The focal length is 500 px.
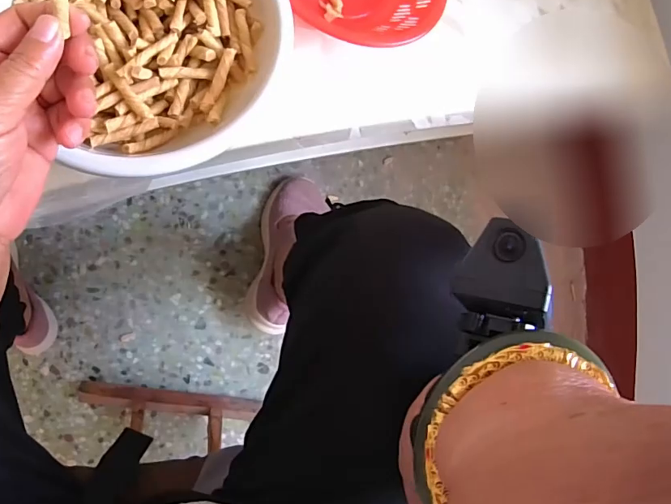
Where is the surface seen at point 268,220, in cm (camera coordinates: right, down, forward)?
(-10.7, -5.0, 79.5)

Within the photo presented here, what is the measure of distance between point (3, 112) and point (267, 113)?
22.4 cm

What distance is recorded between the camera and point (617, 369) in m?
1.061

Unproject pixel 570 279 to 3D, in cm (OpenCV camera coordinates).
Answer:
(59.1, 5.7, 113.3)

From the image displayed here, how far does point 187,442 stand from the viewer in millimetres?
775

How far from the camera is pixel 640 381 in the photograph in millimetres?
994

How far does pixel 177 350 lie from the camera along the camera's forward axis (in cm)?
76.0

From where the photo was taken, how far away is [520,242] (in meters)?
0.158

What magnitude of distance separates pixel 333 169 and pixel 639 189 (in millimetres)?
691

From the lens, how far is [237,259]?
0.795 m

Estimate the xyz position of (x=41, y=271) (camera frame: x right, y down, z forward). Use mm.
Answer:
(-450, 27, 674)

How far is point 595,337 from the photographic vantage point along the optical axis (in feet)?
3.783

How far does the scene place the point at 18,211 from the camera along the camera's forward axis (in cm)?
19.1

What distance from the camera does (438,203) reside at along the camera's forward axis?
0.951 metres

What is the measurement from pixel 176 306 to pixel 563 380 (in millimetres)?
722
